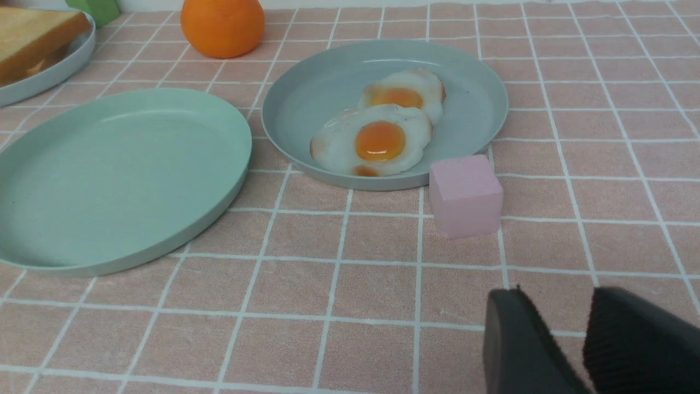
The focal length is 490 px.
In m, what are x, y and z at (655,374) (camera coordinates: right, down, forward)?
(0.049, 0.028, 0.083)

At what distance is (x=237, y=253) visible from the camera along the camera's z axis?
0.304 metres

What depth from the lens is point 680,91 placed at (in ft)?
1.290

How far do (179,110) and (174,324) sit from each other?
20.4 centimetres

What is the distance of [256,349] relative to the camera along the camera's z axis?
25.7cm

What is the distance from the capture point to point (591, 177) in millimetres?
331

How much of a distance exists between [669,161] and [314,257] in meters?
0.247

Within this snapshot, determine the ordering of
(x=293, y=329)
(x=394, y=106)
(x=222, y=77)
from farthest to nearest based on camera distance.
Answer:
(x=222, y=77), (x=394, y=106), (x=293, y=329)

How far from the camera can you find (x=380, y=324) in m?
0.262

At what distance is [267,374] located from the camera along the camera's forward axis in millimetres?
247

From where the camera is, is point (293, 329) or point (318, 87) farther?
point (318, 87)

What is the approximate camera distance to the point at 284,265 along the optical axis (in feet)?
0.967

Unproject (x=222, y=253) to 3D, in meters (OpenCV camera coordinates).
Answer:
(-0.085, 0.029, 0.305)

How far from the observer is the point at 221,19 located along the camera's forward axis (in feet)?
1.481

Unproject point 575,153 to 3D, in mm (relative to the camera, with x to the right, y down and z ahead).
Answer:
(150, -37, 349)

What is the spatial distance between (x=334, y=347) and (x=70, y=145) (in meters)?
0.280

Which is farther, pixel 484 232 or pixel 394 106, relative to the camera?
pixel 394 106

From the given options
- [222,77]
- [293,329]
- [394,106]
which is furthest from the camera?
[222,77]

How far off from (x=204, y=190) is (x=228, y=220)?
33mm

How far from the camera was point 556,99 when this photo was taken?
39.8cm

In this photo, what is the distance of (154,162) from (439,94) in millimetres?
226

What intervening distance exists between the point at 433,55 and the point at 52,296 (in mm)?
340

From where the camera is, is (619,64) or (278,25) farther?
(278,25)
